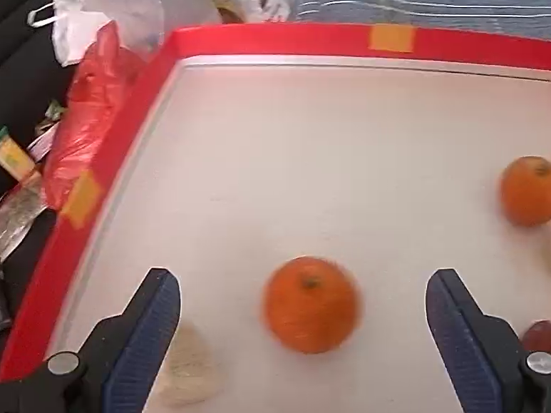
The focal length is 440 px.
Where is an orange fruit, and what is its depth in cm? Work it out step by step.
Position in the image: (309, 296)
Opposite edges: (277, 338), (344, 271)
Apparent size = sqrt((344 - 277)**2 + (338 - 271)**2) = 95 px
Physical size ~ 3.0 cm
Depth = focal length * physical size / apparent size = 440 * 3.0 / 95 = 13.9 cm
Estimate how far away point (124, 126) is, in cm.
20.8
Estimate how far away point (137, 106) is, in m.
0.22
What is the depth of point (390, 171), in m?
0.20
